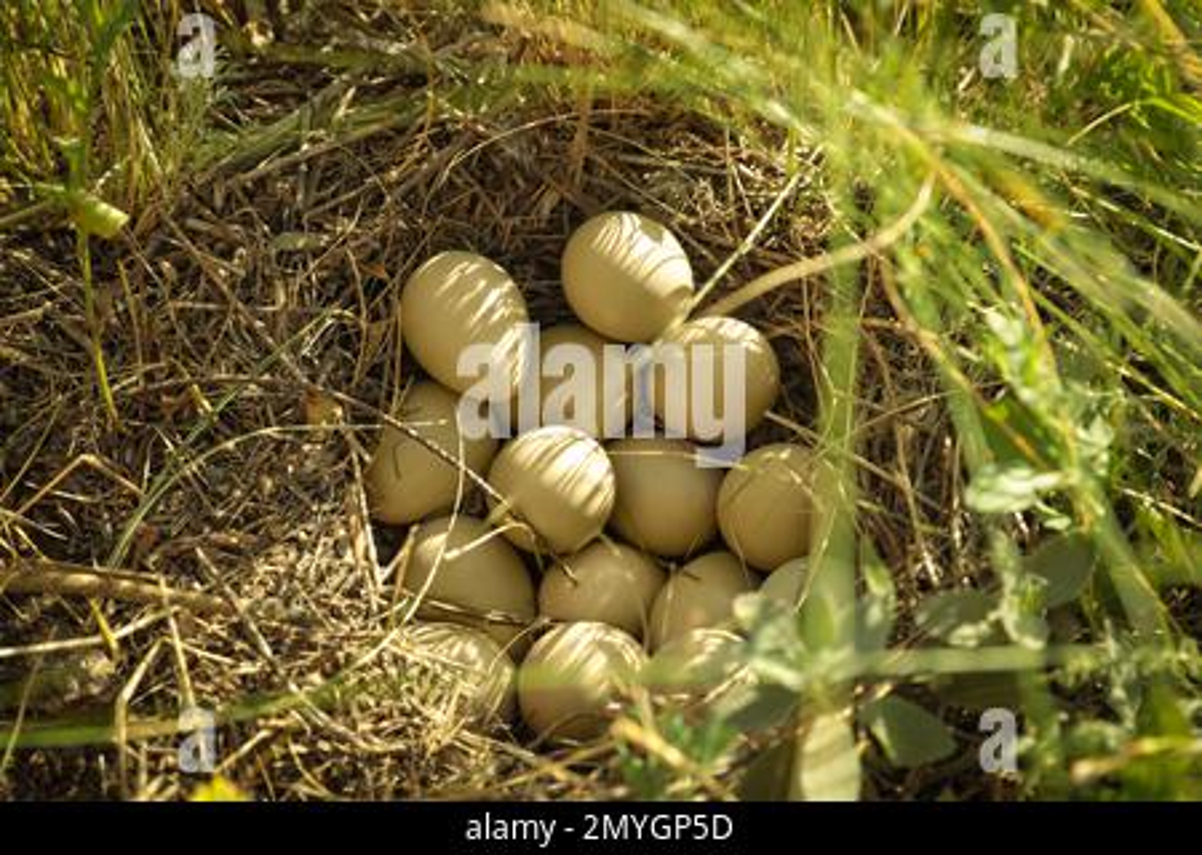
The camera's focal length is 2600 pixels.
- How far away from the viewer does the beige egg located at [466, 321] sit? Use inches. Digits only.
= 29.7
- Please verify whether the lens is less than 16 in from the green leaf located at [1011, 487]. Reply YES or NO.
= NO.
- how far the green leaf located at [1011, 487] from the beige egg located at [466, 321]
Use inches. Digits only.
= 7.8
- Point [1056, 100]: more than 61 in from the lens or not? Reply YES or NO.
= NO.
